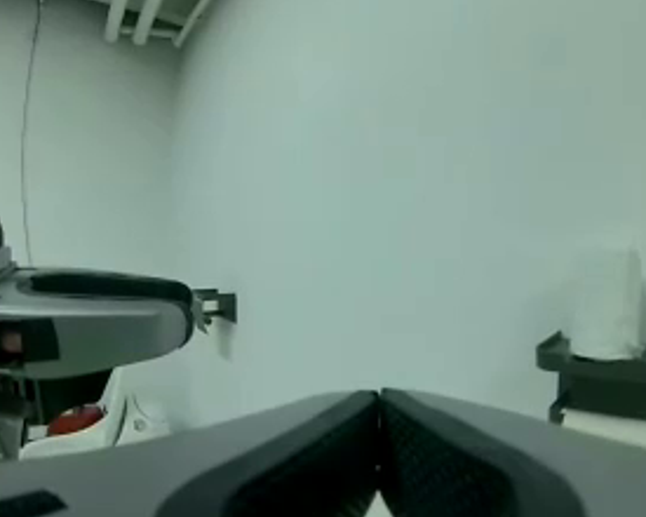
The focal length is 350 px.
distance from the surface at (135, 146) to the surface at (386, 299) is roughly 1.900 m
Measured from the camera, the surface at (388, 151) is 0.589 m away.
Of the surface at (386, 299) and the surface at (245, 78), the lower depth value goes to the surface at (386, 299).
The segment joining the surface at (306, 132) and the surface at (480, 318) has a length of 0.578 m.
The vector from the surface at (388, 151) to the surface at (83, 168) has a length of 1.866 m.
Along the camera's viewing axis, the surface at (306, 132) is 0.805 m out.
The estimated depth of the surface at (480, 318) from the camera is 0.454 m.
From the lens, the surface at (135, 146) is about 1.900 m away.
